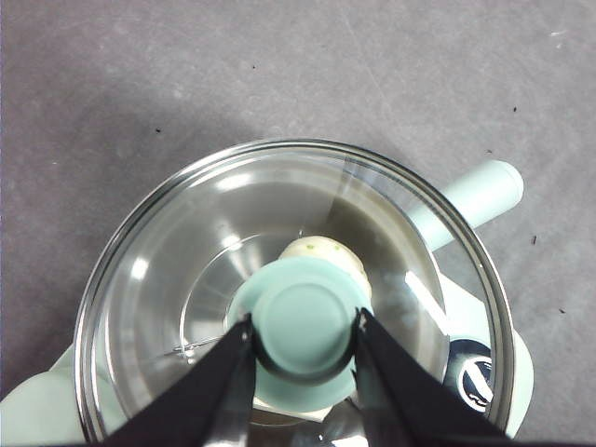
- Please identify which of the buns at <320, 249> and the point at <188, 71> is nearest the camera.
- the buns at <320, 249>
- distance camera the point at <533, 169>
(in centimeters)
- about 38.4 cm
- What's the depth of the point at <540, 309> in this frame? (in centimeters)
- about 35.1 cm
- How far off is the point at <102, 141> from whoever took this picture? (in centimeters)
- about 36.0 cm
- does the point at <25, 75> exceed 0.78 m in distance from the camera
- no
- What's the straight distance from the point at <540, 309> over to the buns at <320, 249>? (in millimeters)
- about 260 mm
